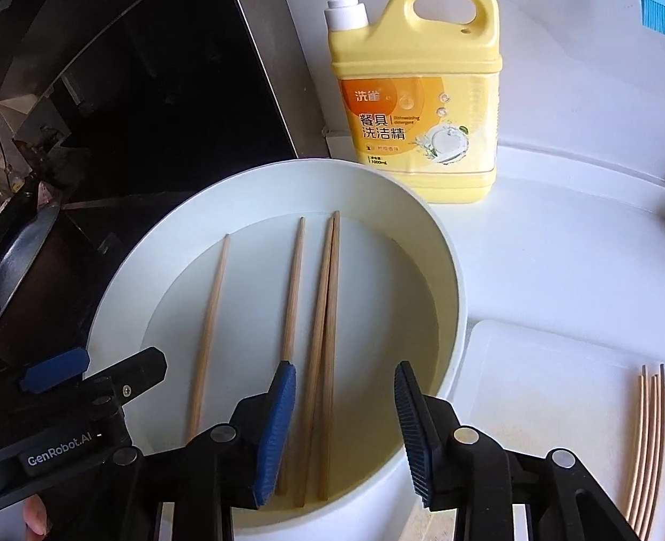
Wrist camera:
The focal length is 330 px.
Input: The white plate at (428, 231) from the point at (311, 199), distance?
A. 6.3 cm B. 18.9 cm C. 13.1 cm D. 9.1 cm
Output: C
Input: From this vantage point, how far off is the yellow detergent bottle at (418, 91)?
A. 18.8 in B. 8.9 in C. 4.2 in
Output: B
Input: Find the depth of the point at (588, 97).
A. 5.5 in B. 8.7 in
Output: B
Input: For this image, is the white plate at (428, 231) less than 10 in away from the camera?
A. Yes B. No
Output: A
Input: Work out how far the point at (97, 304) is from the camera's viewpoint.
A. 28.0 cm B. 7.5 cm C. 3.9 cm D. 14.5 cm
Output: A
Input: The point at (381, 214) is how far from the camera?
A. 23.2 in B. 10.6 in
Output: B
